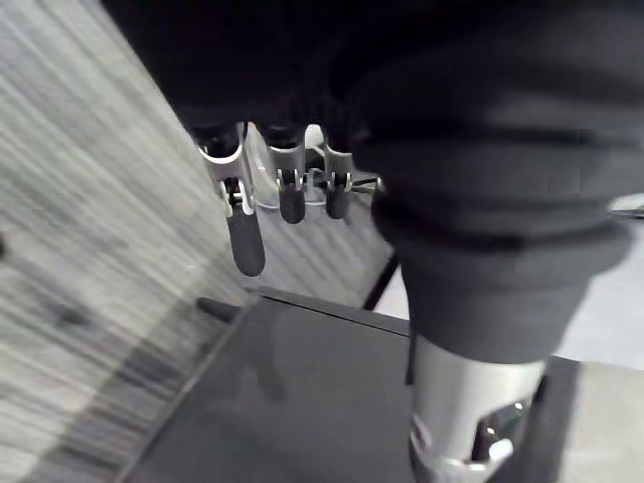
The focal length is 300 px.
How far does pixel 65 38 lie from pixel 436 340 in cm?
66.7

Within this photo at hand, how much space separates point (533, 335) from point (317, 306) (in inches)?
9.68

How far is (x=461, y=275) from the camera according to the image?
6.5cm

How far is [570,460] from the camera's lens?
0.143 m

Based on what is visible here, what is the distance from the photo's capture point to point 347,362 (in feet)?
0.796

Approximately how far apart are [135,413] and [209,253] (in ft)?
1.060

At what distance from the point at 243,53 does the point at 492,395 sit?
95 mm

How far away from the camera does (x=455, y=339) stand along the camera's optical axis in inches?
2.67

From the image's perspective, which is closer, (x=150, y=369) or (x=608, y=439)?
(x=608, y=439)

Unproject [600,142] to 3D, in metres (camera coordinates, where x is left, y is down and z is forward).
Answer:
(-0.044, -0.018, 0.050)

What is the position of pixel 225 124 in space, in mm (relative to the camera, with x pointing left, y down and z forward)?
(30, -37, 87)

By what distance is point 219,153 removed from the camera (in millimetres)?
100

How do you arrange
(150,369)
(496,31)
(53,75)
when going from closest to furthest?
1. (496,31)
2. (53,75)
3. (150,369)

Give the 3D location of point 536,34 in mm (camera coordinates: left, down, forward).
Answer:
(-29, -31, 43)

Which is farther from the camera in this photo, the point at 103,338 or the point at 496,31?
the point at 103,338

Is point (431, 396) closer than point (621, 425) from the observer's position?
Yes

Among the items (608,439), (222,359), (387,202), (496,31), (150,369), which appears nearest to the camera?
(496,31)

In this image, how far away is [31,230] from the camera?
1.489 feet

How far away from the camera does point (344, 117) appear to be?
0.080 meters

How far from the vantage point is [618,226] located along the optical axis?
0.058 meters

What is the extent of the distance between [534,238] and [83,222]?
62.0cm

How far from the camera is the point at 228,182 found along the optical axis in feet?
0.365

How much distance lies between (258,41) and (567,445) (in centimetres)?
20.5
